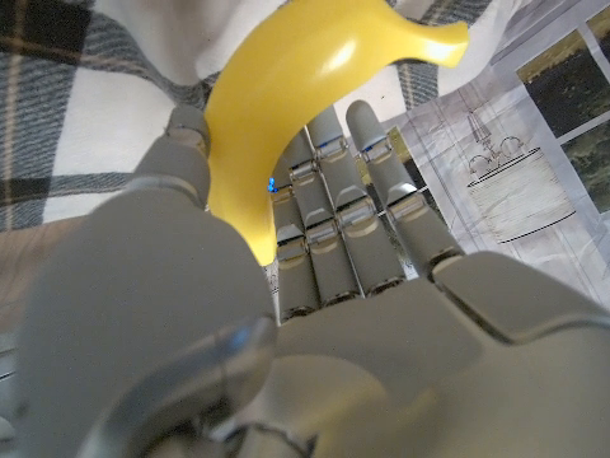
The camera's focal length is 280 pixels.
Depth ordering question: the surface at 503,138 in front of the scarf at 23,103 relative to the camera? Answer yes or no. no
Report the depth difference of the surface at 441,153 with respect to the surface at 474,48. by 225 mm
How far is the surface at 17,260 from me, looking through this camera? The depth is 385 mm.
